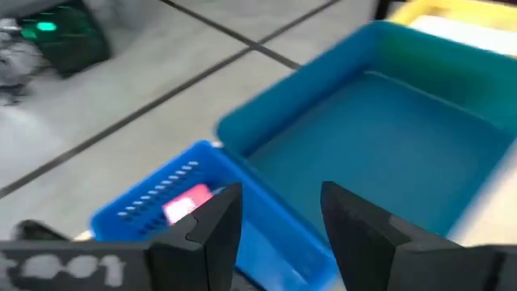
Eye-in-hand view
Q: How far is the large blue bin at 284,257 from the end effector fingertips?
A: about 124 millimeters
